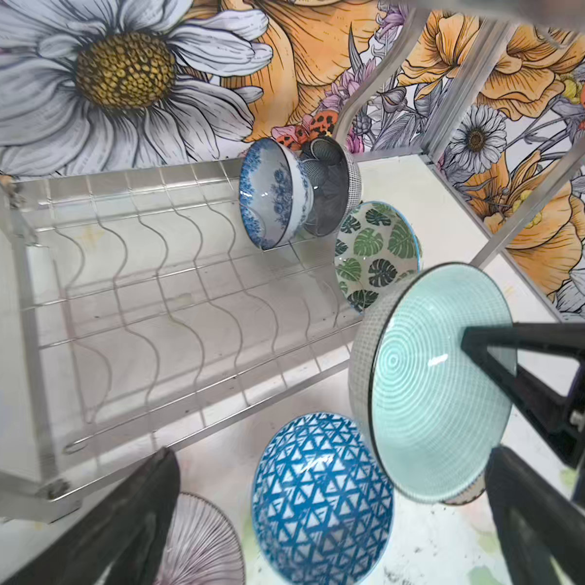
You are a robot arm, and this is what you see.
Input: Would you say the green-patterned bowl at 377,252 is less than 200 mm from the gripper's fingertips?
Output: no
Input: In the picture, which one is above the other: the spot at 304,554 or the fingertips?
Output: the fingertips
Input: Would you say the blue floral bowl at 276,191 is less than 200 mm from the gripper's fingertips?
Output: no
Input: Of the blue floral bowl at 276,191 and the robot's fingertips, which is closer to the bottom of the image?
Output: the robot's fingertips
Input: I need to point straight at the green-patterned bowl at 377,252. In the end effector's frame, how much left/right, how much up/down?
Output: right by 58 mm, down by 67 mm
